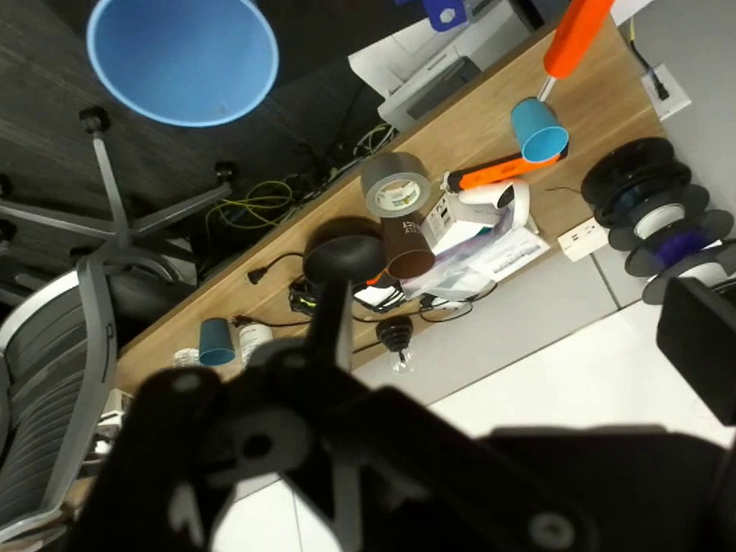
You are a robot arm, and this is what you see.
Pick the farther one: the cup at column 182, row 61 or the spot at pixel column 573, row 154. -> The spot at pixel column 573, row 154 is further away.
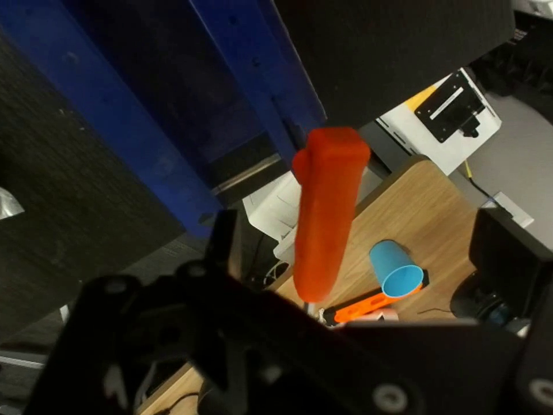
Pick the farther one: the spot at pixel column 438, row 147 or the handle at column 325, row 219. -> The spot at pixel column 438, row 147 is further away.
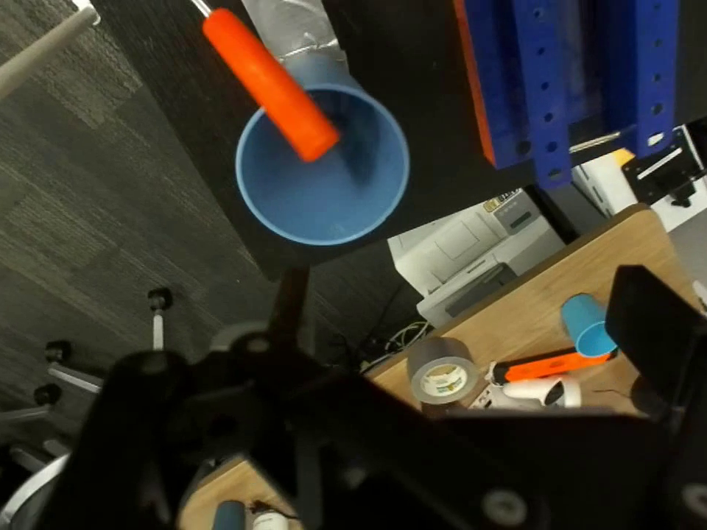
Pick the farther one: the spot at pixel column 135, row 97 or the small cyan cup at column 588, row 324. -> The spot at pixel column 135, row 97 is further away.
